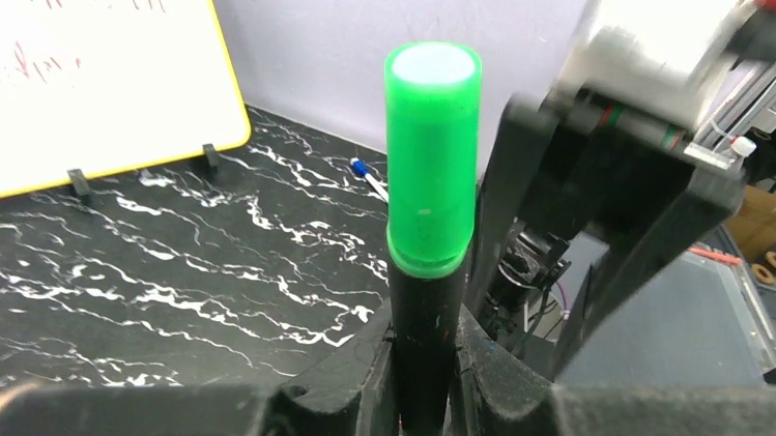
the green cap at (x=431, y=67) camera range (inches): 2.5
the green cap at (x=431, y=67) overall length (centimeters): 4.0
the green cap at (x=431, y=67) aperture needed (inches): 0.5
